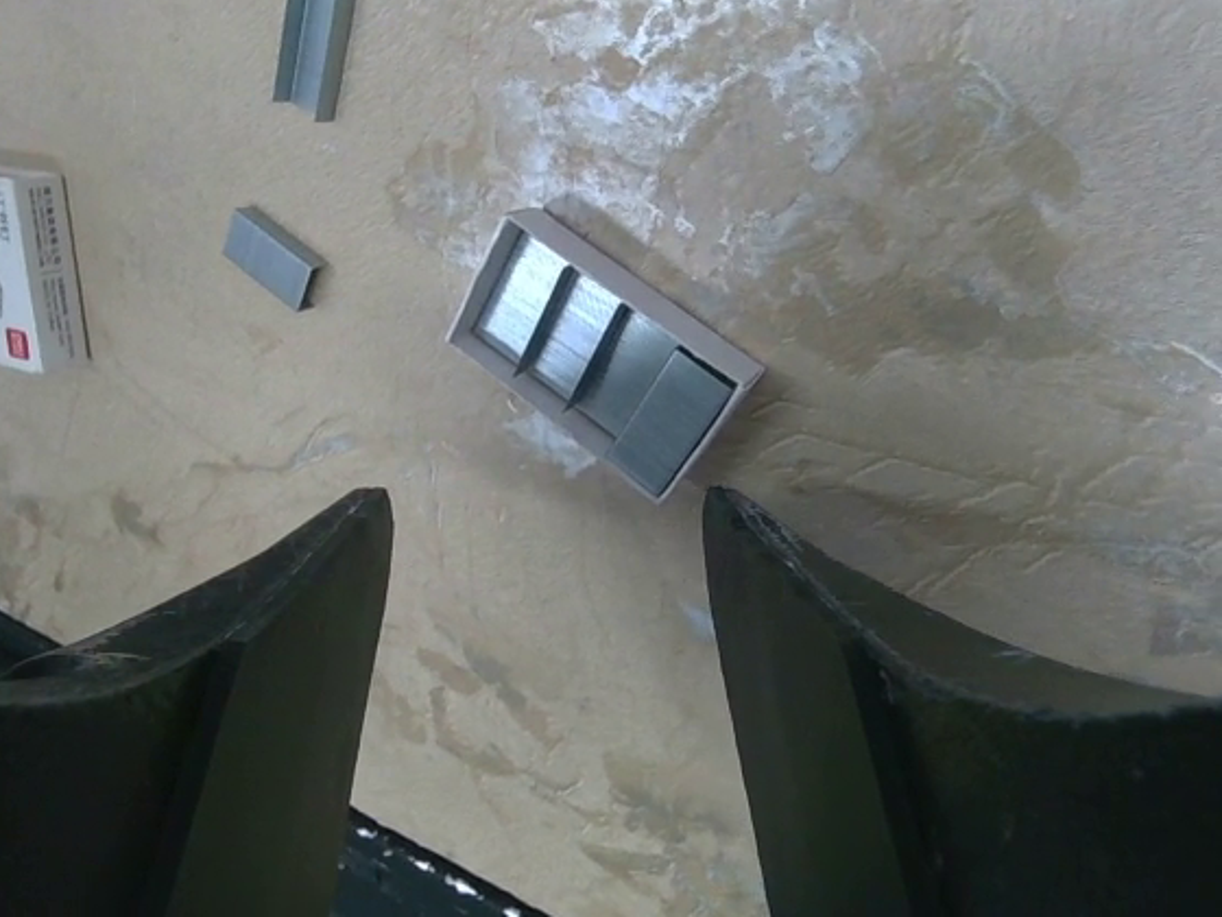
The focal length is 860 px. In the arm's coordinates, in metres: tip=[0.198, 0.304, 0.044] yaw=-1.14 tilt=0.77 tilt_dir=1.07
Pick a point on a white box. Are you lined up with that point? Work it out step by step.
White box: at (14, 212)
Spot straight below the gripper: (599, 472)
Offset right in the image ≈ -0.166 m
Offset up in the image ≈ 0.046 m
Image right, in the arm's axes = (cos(yaw), sin(yaw)) = (cos(-1.14), sin(-1.14)) = (0.418, -0.909)
Image up, in the arm's axes = (-sin(yaw), cos(yaw)) = (0.909, 0.418)
Move = offset right × image right + offset up × image up = -0.166 × (0.418, -0.909) + 0.046 × (0.909, 0.418) = (-0.028, 0.170) m
Target = tip + move = (0.198, 0.304) + (-0.028, 0.170) = (0.170, 0.474) m
Distance to move = √((-0.028)² + 0.170²) = 0.172 m
Lined up (within 0.02 m)? 0.172 ≥ 0.02, so no
